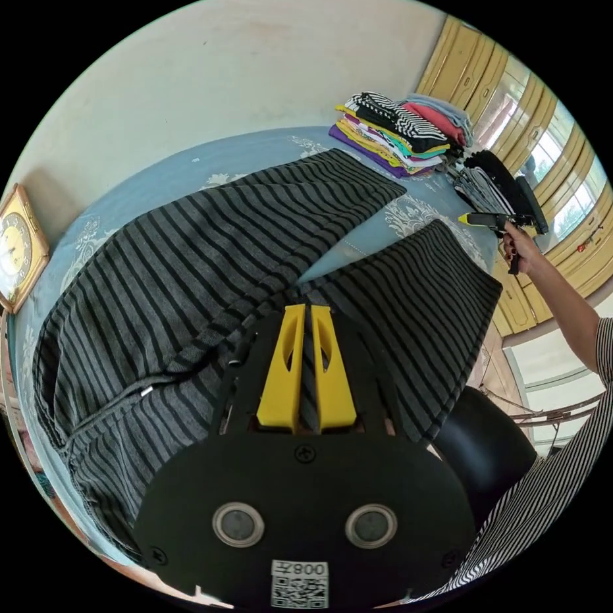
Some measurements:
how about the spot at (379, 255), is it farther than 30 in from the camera no
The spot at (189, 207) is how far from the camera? ~32.6 cm
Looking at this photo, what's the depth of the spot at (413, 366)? ~29.2 cm
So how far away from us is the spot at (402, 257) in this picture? ~39.4 cm
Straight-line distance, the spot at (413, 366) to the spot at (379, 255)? ~24.3 cm
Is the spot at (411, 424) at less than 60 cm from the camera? yes
